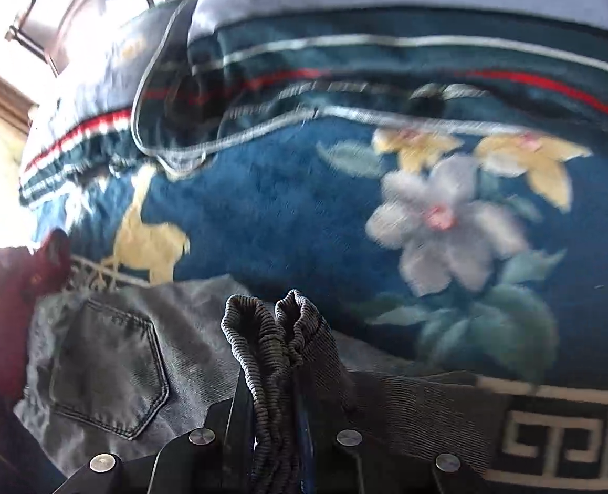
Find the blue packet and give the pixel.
Not in frame.
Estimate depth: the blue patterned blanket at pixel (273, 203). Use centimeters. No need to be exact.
28
